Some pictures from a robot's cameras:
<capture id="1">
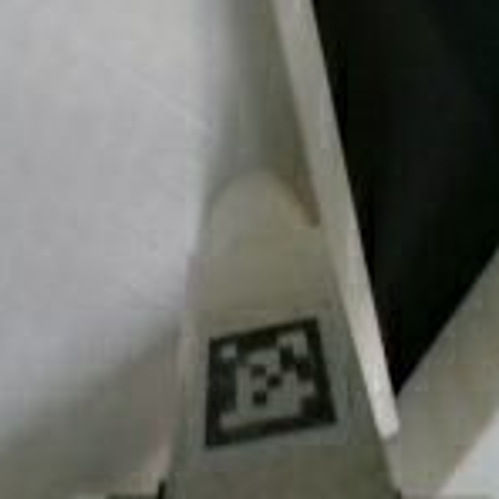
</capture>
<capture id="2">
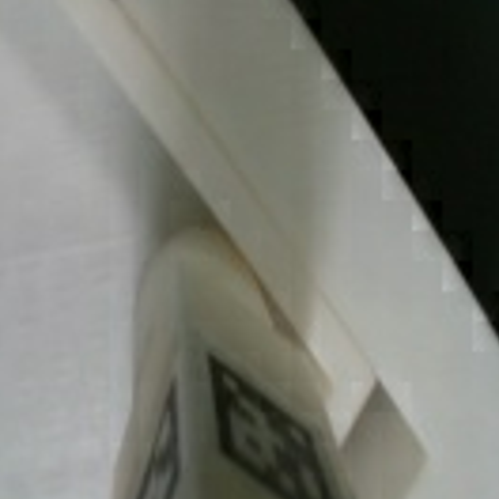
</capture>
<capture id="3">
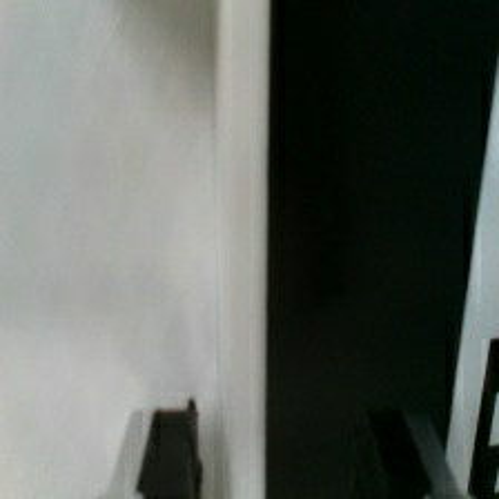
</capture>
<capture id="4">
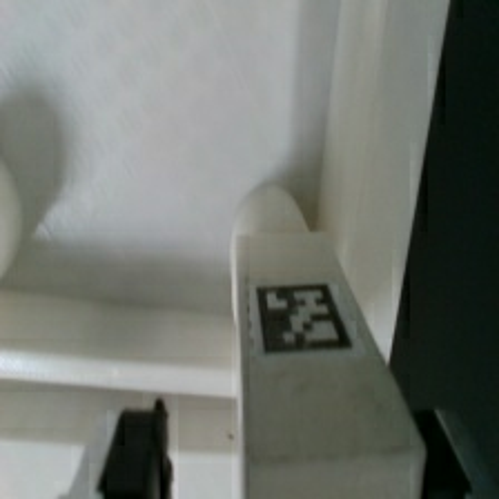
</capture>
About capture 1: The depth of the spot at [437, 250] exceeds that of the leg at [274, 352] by 61 millimetres.
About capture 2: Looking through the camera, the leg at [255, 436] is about 85 millimetres away.
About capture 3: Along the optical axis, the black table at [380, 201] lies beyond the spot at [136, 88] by 21 millimetres.
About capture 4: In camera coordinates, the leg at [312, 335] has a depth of 83 millimetres.
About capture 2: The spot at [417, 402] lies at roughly 128 millimetres from the camera.
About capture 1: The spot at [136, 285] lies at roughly 129 millimetres from the camera.
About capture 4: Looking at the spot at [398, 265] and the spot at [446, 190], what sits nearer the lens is the spot at [398, 265].
